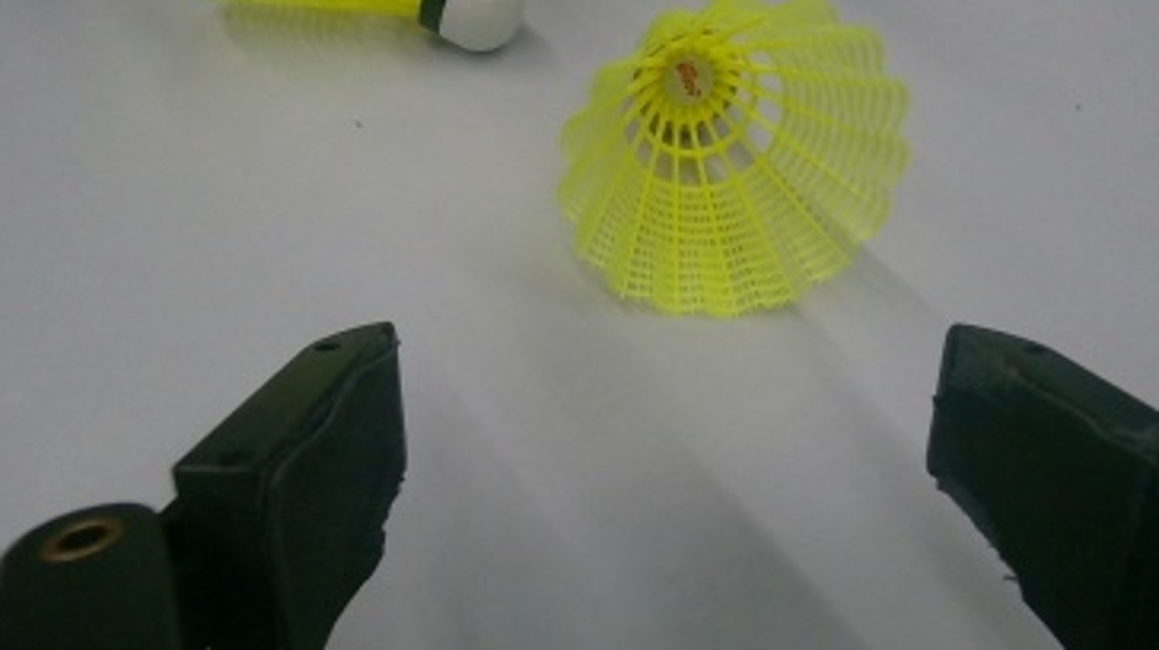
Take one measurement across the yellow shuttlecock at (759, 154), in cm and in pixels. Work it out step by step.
Real span ≈ 6.4 cm
Edge pixels: (565, 154), (905, 154)
Apparent span = 905 - 565 = 340 px
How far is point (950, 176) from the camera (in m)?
0.19
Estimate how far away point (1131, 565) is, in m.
0.07
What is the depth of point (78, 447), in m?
0.12
